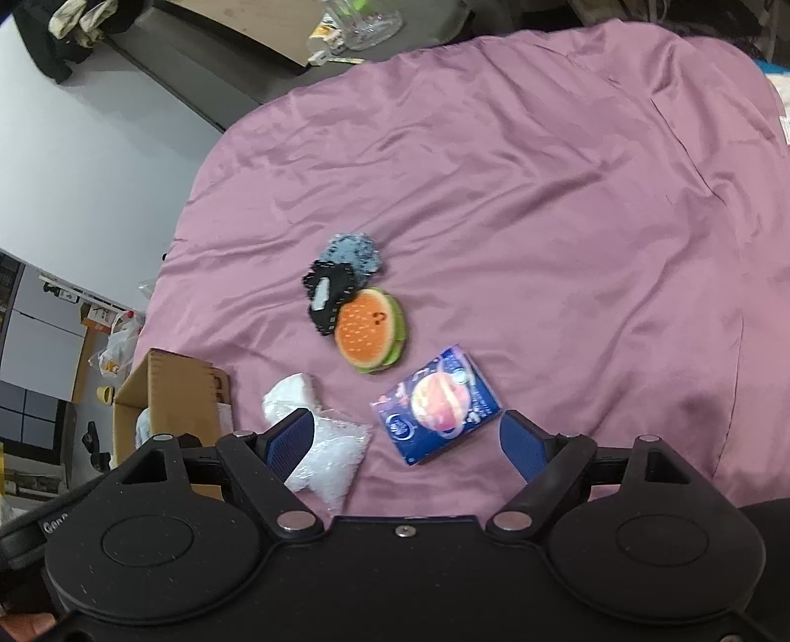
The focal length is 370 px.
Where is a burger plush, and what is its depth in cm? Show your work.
Position in the image: (371, 324)
Opposite edges: (347, 302), (396, 360)
Size in pixels = √((396 - 347)² + (360 - 302)²) = 76 px
Real size ≈ 5.6 cm
Depth = focal length × real size / size in pixels = 370 × 5.6 / 76 = 27.3 cm
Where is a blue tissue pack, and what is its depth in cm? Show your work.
Position in the image: (445, 400)
Opposite edges: (390, 437), (481, 375)
Size in pixels = √((481 - 390)² + (437 - 375)²) = 110 px
Real size ≈ 7.0 cm
Depth = focal length × real size / size in pixels = 370 × 7.0 / 110 = 23.5 cm
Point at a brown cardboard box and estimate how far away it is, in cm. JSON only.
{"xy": [182, 391], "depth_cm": 30.0}
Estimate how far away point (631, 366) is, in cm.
19.3
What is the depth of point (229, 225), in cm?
46.0
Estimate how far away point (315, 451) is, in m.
0.24
